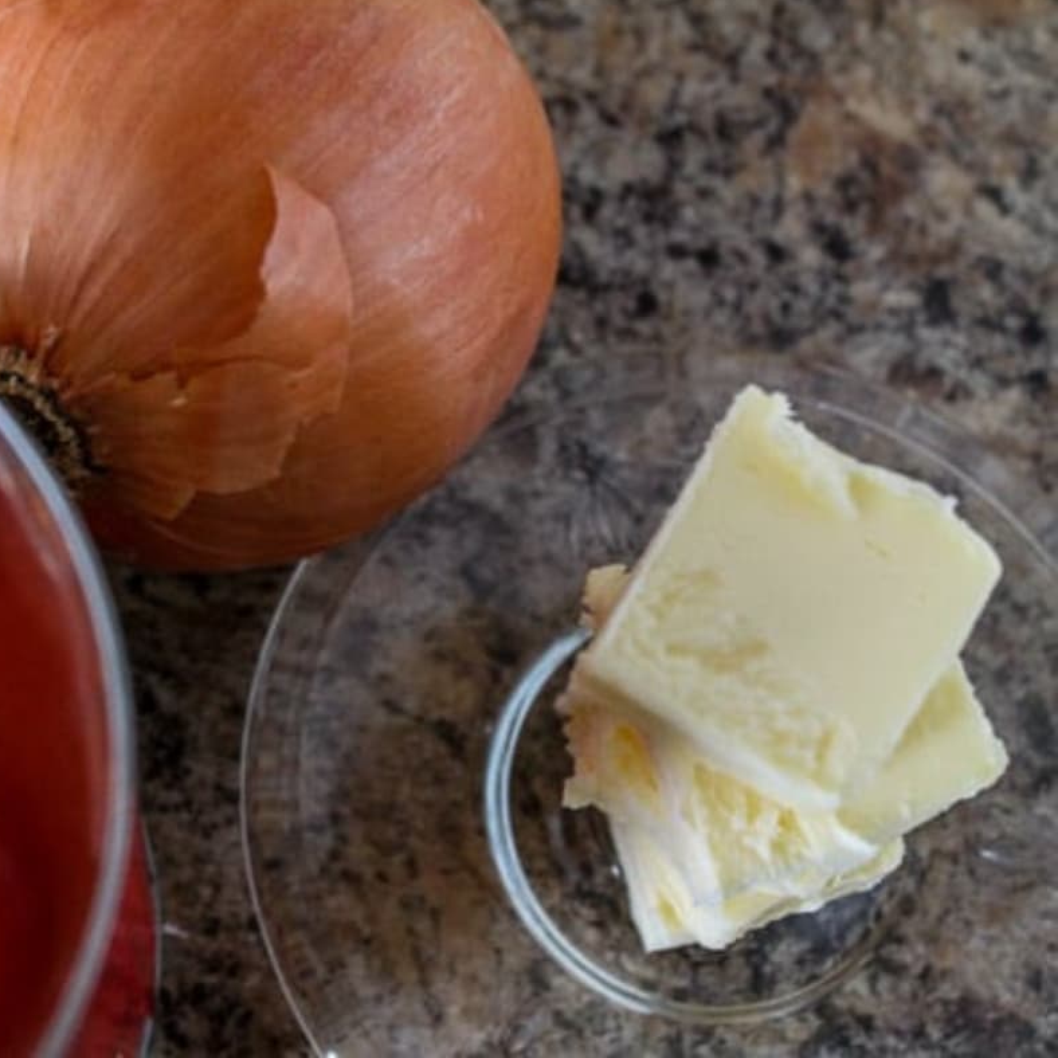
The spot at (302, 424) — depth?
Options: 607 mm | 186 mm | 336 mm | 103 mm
336 mm
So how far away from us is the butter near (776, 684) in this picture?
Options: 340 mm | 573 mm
340 mm
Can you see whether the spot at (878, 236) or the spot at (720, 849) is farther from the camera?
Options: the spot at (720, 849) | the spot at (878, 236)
the spot at (878, 236)
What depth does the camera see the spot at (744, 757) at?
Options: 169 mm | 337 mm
337 mm
